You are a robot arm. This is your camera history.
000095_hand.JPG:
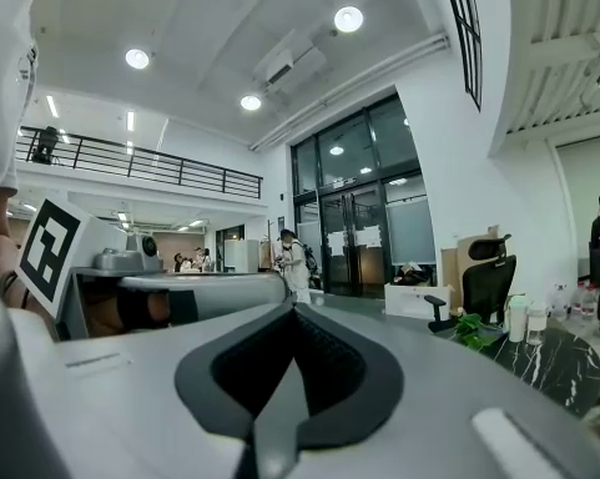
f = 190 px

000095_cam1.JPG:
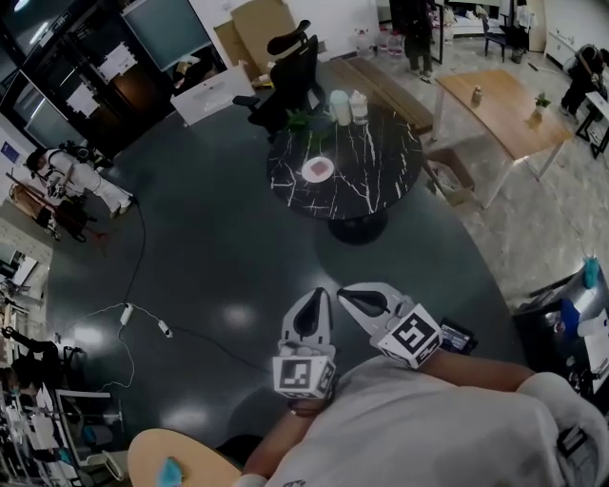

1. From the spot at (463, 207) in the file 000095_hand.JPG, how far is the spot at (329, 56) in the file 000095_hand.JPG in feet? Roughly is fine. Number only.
14
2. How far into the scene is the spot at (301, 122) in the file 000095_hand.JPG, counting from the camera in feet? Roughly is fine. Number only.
16
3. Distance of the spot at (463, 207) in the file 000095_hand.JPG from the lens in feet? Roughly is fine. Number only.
8
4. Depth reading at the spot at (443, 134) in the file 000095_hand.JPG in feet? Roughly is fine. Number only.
8
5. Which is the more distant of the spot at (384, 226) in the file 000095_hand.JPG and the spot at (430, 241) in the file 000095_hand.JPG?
spot at (384, 226) in the file 000095_hand.JPG
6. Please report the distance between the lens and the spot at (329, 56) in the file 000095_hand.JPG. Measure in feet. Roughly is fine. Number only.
10
